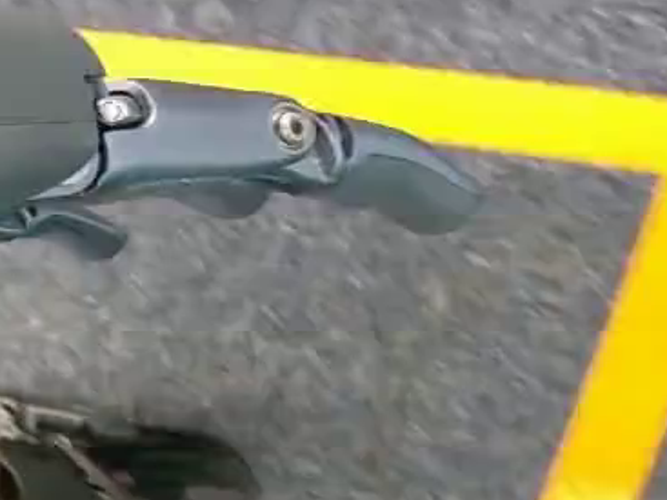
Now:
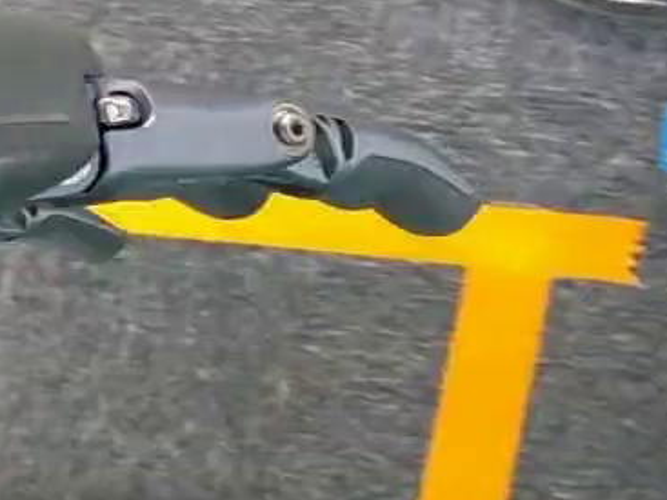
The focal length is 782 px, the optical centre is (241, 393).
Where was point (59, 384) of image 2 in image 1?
[204, 284]
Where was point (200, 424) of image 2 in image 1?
[347, 333]
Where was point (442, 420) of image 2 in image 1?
[608, 343]
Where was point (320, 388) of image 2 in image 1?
[479, 301]
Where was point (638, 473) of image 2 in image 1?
out of view
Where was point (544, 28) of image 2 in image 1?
out of view
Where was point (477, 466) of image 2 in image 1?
[639, 396]
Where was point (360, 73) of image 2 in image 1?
out of view
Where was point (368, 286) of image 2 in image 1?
[540, 193]
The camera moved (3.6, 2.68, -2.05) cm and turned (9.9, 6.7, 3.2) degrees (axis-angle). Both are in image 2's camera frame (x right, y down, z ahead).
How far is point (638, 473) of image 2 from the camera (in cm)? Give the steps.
In image 1: out of view, so can't triangulate
Depth ≈ 53.2 cm
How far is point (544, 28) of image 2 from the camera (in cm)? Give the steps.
In image 1: out of view, so can't triangulate
Depth ≈ 53.0 cm
